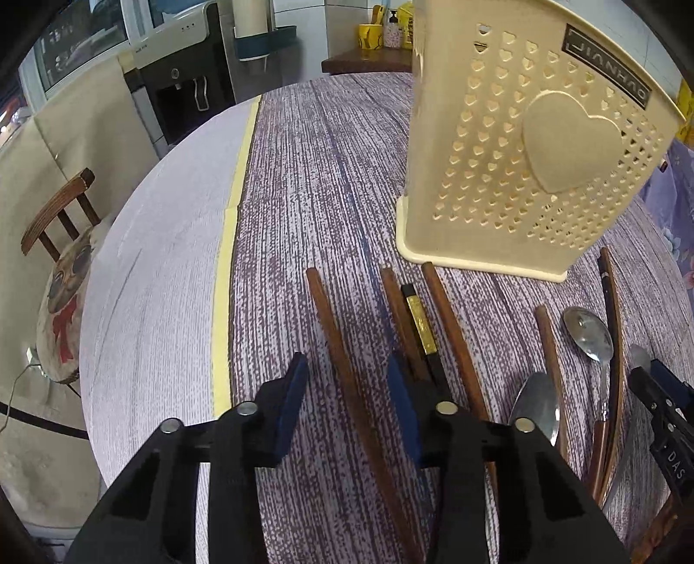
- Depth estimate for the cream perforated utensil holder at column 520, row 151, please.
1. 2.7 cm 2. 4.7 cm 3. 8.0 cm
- 3.
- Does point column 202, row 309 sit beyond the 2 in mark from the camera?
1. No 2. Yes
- 2.
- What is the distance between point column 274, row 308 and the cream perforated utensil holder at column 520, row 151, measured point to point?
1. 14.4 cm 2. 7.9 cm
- 1.
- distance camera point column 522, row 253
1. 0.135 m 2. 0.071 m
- 1.
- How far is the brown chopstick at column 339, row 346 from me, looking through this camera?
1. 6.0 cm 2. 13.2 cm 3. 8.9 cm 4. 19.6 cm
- 2.
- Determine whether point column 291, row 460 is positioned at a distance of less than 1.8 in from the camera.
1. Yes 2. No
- 2.
